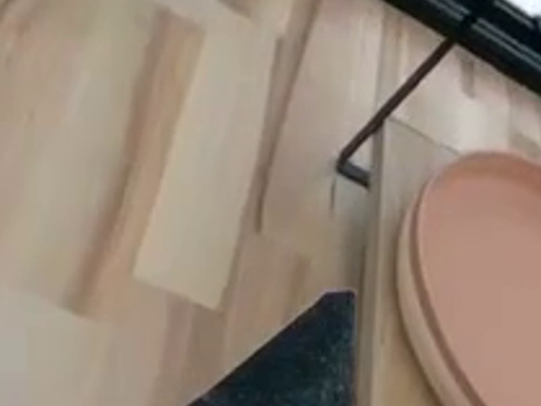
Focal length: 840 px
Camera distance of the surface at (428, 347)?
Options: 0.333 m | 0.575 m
0.333 m
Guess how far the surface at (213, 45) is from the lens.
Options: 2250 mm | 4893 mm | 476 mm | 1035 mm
476 mm
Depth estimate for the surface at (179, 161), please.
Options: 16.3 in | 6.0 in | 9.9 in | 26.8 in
16.3 in
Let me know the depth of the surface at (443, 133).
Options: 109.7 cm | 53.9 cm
53.9 cm
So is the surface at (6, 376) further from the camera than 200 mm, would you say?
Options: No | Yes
Yes
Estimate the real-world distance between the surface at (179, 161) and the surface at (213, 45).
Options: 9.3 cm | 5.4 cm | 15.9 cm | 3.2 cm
9.3 cm
